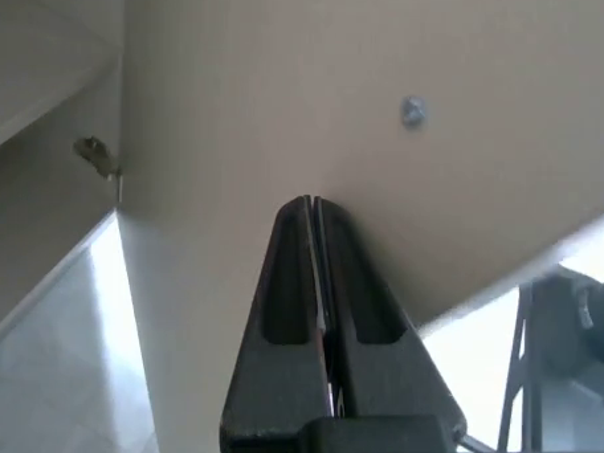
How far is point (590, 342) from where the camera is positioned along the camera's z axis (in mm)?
408

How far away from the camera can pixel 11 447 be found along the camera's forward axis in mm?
571

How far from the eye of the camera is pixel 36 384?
0.63 metres

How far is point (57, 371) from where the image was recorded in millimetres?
645

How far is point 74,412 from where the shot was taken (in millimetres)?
622

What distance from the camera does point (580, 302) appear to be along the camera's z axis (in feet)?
1.41

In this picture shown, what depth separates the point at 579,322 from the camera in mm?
418

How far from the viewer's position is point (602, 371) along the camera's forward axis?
396 millimetres

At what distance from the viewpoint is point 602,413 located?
376mm
